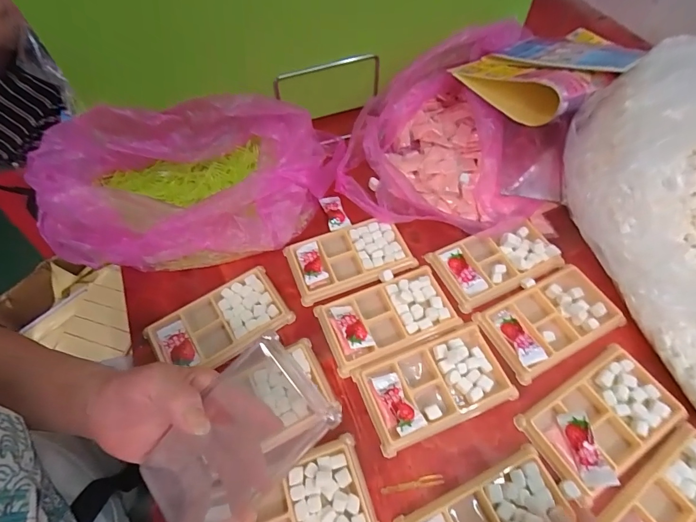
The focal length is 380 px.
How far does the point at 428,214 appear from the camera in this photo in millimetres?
445

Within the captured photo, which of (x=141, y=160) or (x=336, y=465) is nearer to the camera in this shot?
(x=336, y=465)

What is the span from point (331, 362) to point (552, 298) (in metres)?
0.250

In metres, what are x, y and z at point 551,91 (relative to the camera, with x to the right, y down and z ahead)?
(0.222, -0.186, 0.414)

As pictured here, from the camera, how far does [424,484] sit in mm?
325

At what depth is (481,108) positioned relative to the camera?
0.476 m

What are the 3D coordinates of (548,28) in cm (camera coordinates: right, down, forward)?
(39.1, -45.2, 73.7)

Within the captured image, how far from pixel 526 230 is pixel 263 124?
0.354 m

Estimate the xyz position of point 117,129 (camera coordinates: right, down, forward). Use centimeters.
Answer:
(-27.9, -15.9, 45.8)

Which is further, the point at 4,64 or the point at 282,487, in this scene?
the point at 4,64

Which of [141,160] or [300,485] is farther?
[141,160]

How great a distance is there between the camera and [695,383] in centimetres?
33.9

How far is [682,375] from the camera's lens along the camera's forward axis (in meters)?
0.348

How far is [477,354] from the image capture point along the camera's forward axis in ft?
1.225

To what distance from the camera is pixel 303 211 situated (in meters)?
0.471

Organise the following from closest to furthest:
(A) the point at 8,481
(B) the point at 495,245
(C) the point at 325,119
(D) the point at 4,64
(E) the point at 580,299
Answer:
(A) the point at 8,481, (E) the point at 580,299, (B) the point at 495,245, (C) the point at 325,119, (D) the point at 4,64

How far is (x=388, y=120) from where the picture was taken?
501mm

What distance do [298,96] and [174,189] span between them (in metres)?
0.221

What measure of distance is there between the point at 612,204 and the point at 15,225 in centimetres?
138.0

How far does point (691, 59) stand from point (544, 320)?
1.009 feet

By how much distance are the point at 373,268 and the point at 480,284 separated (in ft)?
0.388

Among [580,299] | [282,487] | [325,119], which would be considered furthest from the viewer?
[325,119]

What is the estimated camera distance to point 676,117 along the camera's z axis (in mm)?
366
